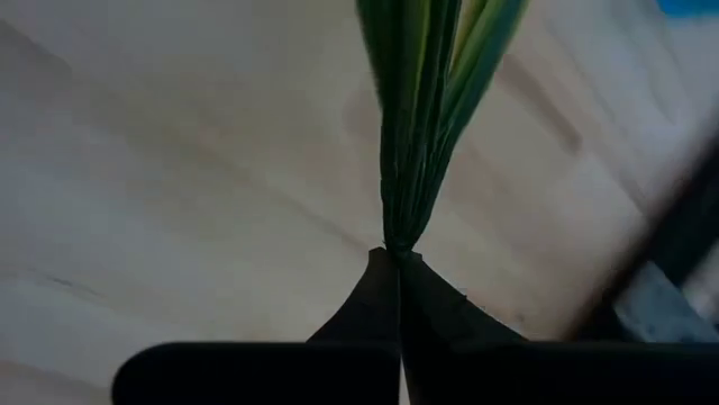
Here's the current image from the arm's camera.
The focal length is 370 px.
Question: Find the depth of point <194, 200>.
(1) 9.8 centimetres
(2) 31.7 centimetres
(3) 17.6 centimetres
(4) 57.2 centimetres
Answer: 3

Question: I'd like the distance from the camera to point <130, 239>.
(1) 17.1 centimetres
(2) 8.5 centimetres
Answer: 1

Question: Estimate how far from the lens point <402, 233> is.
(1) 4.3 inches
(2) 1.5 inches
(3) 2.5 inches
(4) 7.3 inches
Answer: 1

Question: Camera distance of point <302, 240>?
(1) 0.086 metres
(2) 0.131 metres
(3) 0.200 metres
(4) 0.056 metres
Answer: 3

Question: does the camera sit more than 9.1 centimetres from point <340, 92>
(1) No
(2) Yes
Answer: 2

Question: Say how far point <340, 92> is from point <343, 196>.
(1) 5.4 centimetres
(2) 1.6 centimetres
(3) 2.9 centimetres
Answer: 1

